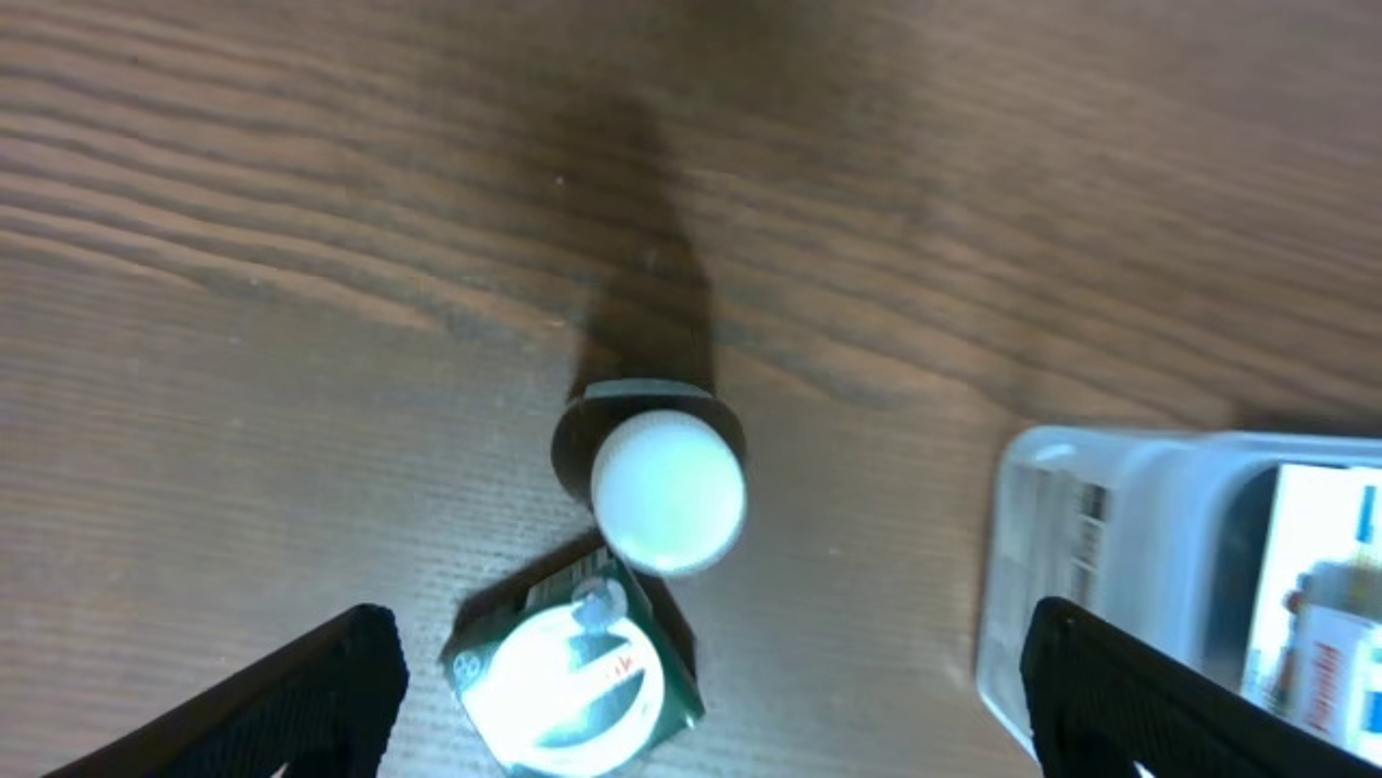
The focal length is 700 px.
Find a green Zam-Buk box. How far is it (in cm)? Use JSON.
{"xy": [573, 681], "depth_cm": 22.3}
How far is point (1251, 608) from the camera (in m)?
0.270
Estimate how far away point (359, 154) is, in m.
0.227
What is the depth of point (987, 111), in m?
0.254
